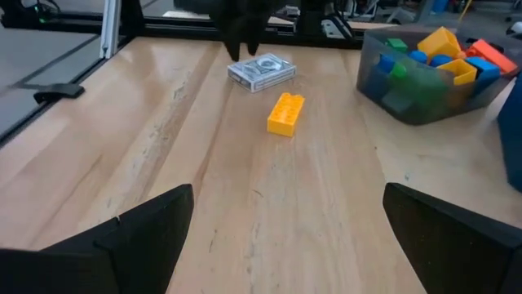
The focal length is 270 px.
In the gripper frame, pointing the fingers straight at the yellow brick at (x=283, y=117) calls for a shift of 0.6 inches to the right and 0.8 inches down.
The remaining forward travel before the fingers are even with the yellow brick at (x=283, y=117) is 8.5 inches.
